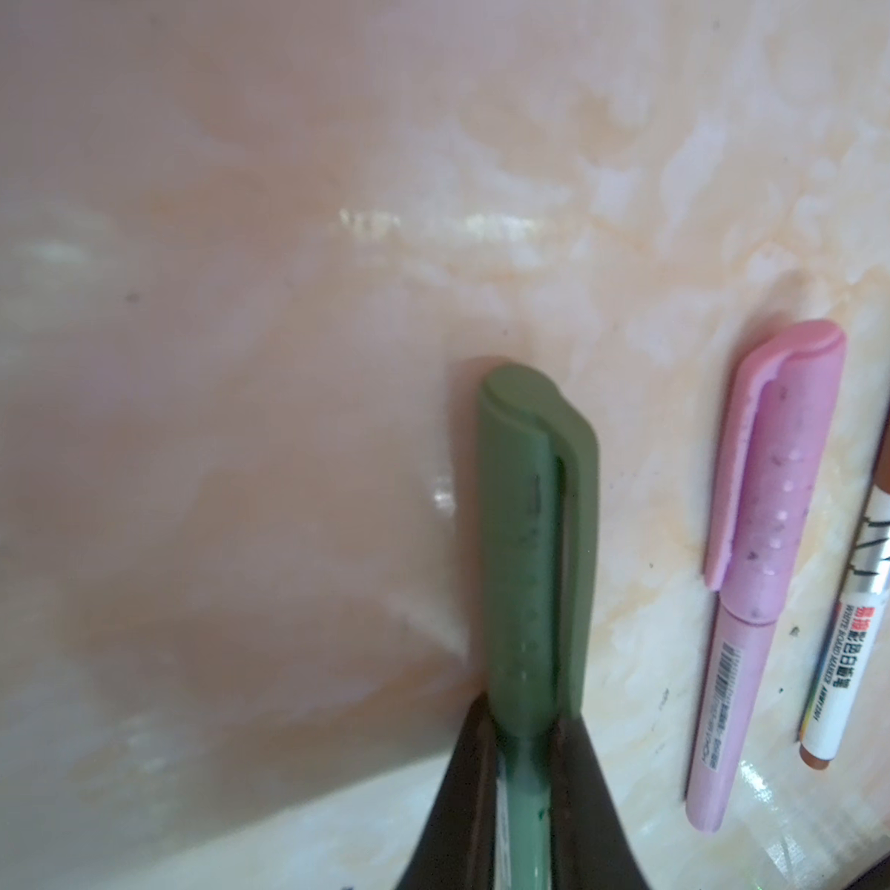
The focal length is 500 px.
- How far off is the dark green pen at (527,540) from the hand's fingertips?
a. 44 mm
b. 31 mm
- a. 44 mm
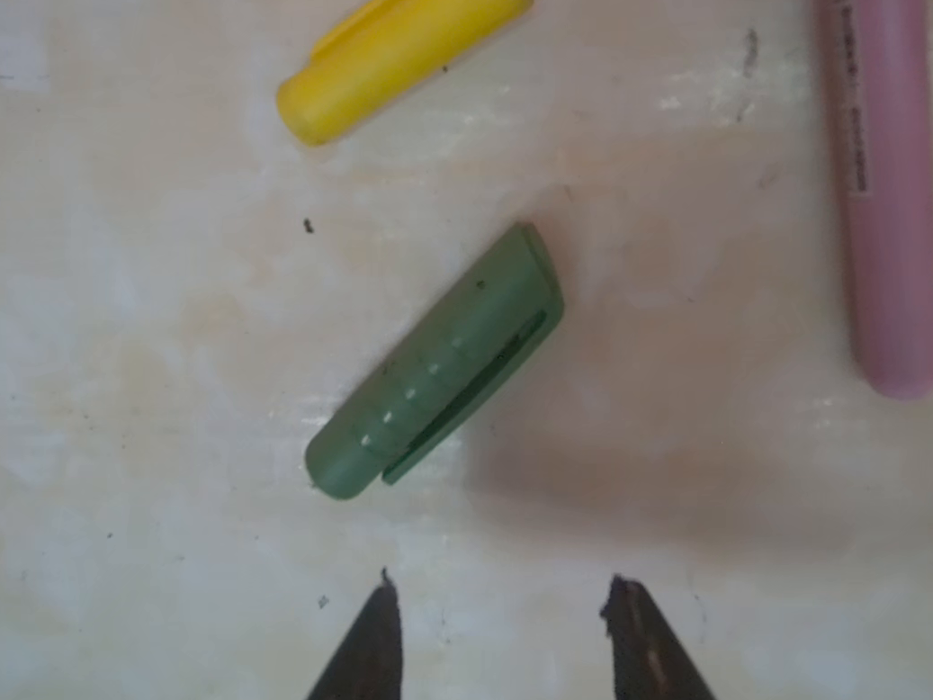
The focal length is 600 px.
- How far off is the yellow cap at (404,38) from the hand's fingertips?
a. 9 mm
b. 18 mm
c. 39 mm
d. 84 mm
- d. 84 mm
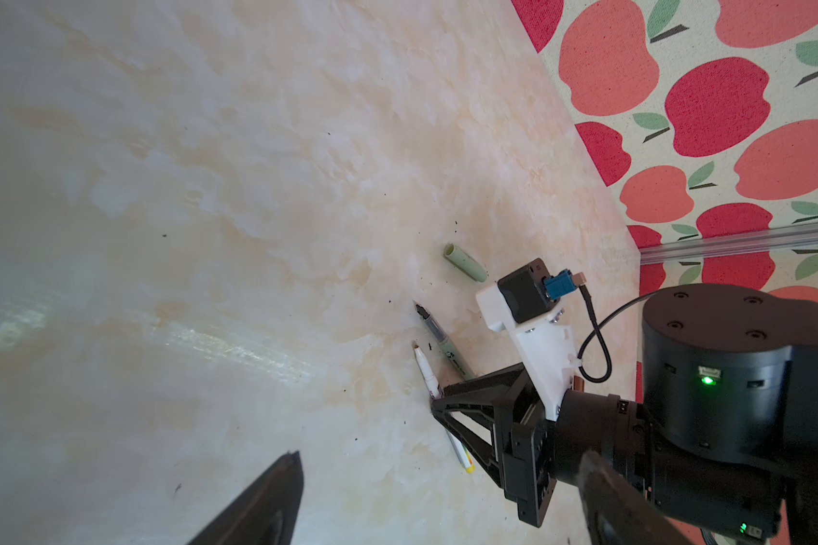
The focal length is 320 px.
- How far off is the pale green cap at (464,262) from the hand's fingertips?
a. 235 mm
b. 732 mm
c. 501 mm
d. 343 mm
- a. 235 mm
